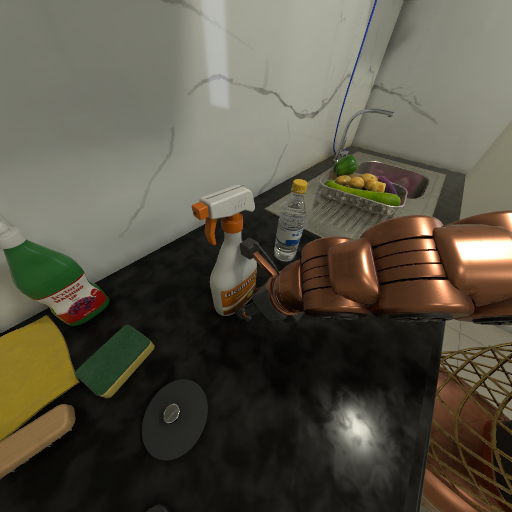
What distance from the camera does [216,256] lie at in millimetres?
541

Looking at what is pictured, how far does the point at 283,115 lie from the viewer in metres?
0.676

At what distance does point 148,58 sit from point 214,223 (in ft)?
1.120

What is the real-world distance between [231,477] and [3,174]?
0.534 meters

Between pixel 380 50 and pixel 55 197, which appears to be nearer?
pixel 55 197

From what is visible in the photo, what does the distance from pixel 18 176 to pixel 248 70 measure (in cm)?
53.1

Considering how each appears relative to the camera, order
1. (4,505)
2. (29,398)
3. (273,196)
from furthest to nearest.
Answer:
1. (273,196)
2. (29,398)
3. (4,505)

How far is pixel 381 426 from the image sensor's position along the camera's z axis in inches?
11.88

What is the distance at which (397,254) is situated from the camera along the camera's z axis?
166mm

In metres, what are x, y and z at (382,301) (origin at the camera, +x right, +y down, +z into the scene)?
(0.110, 0.040, 0.167)

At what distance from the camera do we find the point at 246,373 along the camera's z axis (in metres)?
0.343

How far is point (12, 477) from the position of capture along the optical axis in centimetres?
24.7

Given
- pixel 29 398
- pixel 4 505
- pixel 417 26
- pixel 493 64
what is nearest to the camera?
pixel 4 505

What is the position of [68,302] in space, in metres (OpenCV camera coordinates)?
(-0.339, 0.084, 0.347)

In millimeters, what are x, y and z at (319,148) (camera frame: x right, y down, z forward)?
(336, -569, 1018)

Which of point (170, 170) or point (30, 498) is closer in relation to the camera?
point (30, 498)

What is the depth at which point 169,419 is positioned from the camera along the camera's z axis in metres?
0.265

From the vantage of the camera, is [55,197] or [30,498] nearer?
[30,498]

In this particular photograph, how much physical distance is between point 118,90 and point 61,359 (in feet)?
1.567

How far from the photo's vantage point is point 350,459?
275 millimetres

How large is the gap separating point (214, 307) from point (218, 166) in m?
0.405

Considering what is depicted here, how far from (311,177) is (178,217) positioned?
0.698m

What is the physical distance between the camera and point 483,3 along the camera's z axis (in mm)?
807
